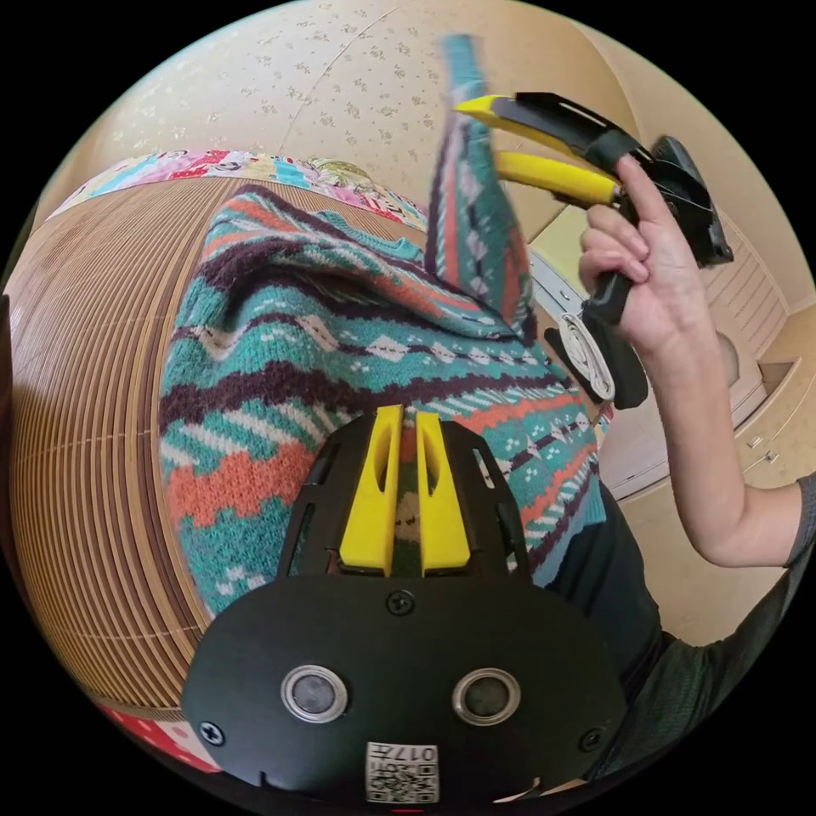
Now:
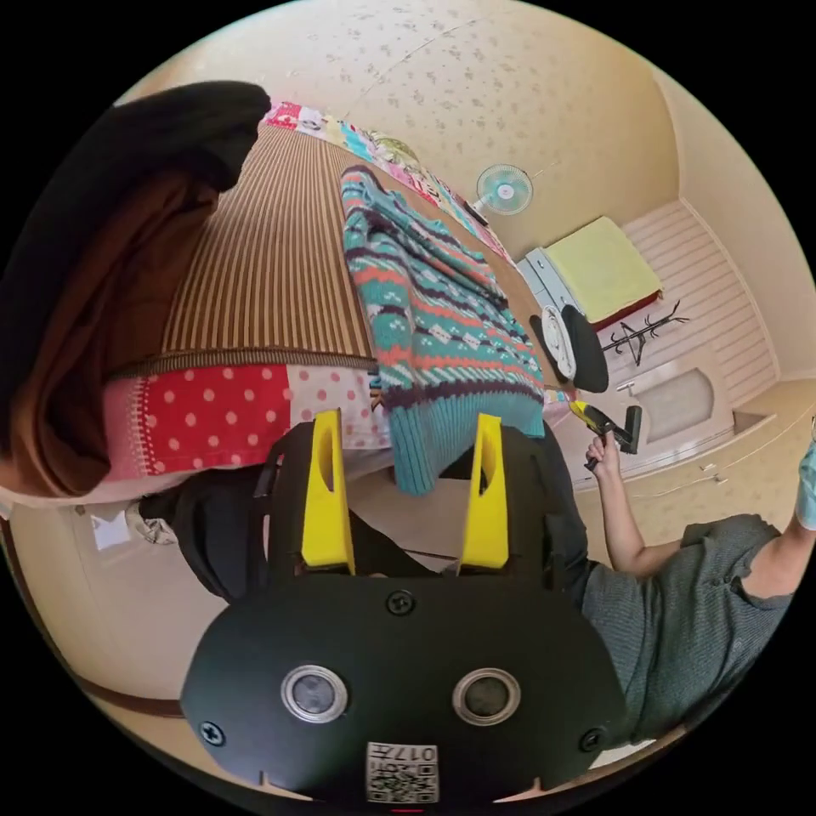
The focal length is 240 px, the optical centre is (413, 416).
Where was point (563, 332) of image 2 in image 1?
[591, 344]
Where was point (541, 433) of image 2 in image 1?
[602, 518]
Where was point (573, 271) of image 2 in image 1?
[565, 261]
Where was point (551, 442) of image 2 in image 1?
[614, 520]
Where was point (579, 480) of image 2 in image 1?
[620, 482]
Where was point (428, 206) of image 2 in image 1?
[388, 223]
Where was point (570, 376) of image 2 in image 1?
[609, 397]
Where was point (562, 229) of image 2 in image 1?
[542, 219]
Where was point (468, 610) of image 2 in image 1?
on the gripper
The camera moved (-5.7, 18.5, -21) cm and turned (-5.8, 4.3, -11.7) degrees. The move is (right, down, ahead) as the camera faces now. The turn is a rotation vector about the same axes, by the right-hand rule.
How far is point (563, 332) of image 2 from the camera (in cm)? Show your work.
Match in image 1: (591, 344)
Lens distortion: too large to triangulate
Depth ≈ 92.3 cm
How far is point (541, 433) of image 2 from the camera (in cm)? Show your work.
Match in image 1: (602, 518)
Lens distortion: too large to triangulate
Depth ≈ 61.8 cm
